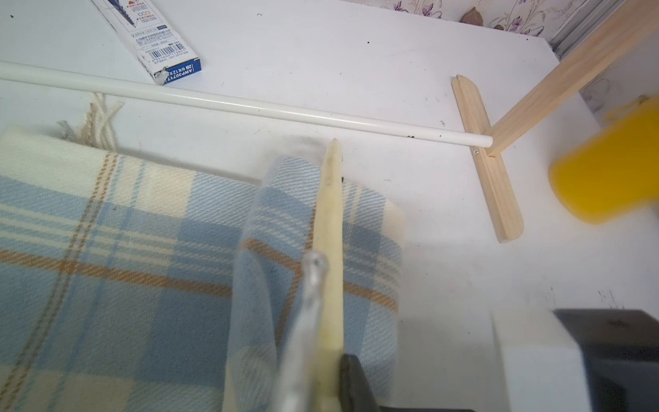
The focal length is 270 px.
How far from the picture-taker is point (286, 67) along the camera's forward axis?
0.326 m

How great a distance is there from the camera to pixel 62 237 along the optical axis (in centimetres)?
17.7

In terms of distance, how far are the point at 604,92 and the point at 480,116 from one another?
361 mm

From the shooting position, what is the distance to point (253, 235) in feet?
0.596

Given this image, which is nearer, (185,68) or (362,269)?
(362,269)

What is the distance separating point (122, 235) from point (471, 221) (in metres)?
0.317

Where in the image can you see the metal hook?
(309, 294)

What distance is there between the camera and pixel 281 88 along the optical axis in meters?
0.310

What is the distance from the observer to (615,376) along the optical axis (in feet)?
0.231

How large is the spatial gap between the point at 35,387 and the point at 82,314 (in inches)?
1.53

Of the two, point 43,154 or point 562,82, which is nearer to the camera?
point 43,154

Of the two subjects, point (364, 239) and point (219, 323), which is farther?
point (364, 239)

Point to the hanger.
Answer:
[268, 108]

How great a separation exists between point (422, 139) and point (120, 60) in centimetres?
32.9

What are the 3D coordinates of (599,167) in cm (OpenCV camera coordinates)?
(29.6, -3.9, 29.9)

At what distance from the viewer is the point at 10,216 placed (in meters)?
0.174

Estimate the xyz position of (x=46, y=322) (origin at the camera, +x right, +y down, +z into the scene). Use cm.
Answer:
(-17.2, 6.6, 16.0)

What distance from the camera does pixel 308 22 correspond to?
373mm

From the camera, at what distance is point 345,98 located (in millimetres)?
327
